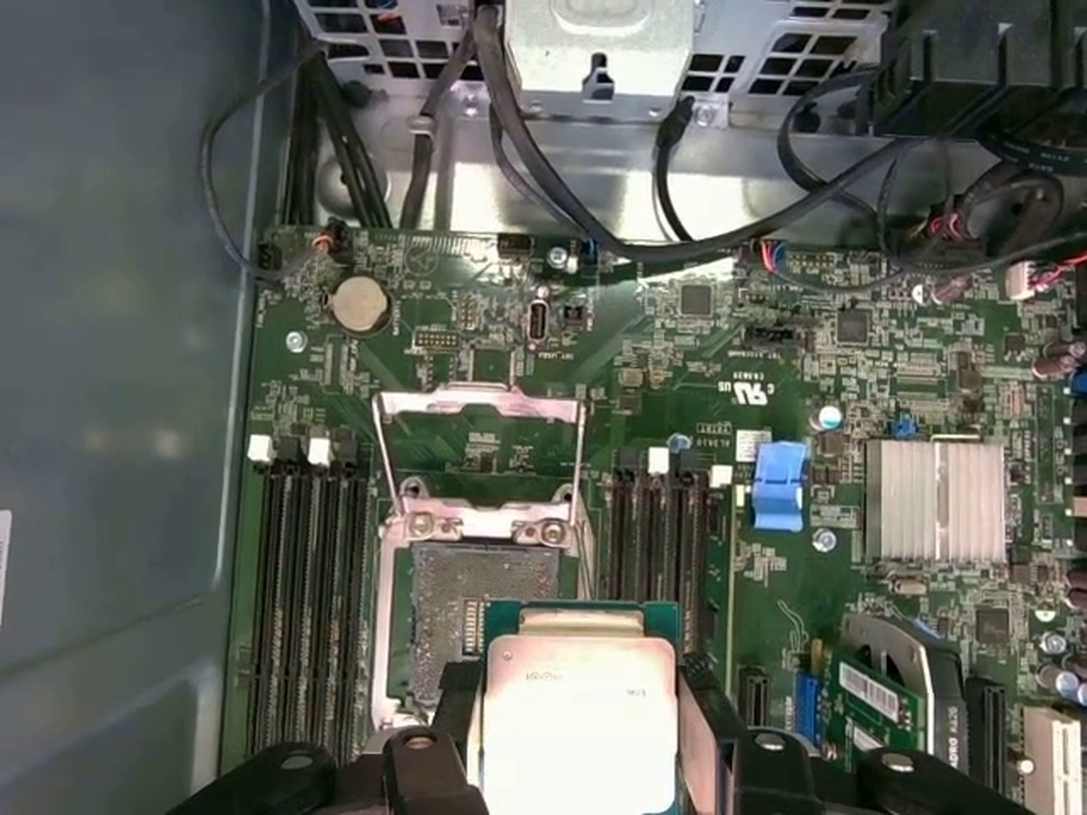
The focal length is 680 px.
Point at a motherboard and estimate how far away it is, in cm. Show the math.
Position in the image: (833, 474)
Edge pixels: (242, 493), (1073, 539)
Size in the image = √((1073 - 242)² + (539 - 493)²) = 832 px
True size ≈ 30.0 cm
Distance = focal length × true size / size in the image = 680 × 30.0 / 832 = 24.5 cm
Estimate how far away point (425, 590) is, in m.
0.237
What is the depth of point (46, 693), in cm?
15.3
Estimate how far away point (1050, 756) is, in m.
0.226
